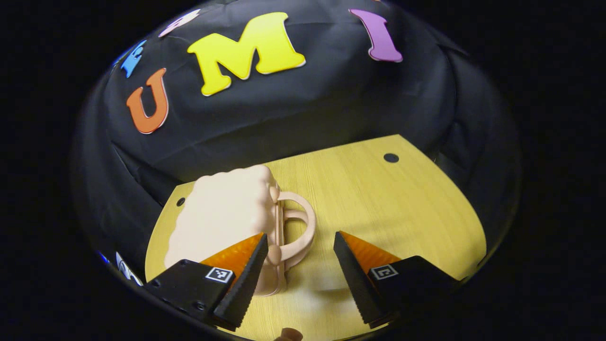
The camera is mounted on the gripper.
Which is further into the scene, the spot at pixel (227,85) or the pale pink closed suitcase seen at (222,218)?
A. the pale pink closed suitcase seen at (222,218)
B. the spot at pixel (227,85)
B. the spot at pixel (227,85)
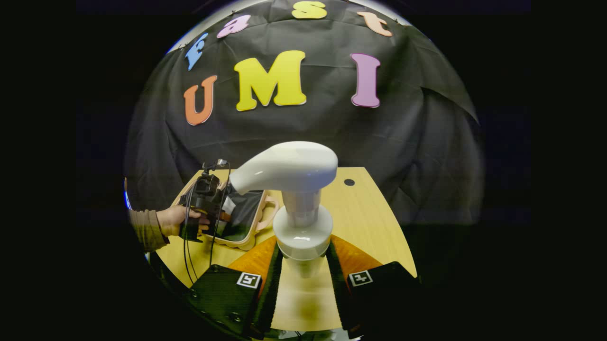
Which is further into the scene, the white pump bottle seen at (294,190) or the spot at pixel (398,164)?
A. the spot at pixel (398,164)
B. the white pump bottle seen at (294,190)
A. the spot at pixel (398,164)
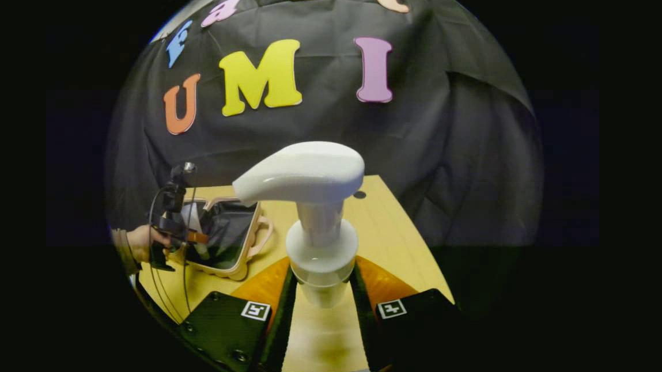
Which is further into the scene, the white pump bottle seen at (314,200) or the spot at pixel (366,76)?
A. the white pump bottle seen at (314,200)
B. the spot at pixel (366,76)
B. the spot at pixel (366,76)
